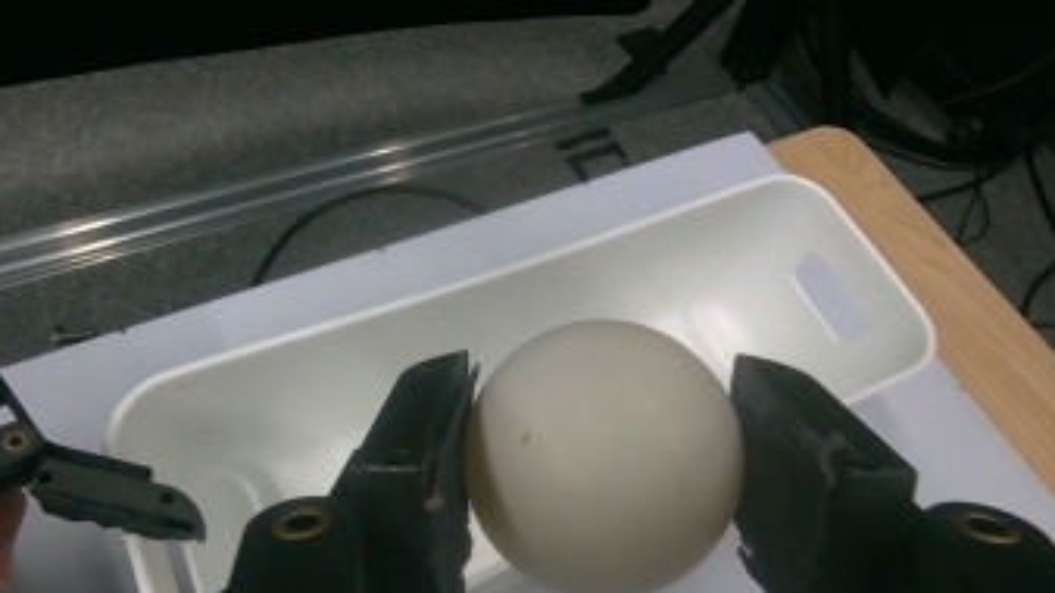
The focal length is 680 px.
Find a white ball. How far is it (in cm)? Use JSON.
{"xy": [603, 460], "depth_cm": 8.0}
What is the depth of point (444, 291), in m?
0.23
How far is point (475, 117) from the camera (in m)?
1.34
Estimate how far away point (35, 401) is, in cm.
29.3
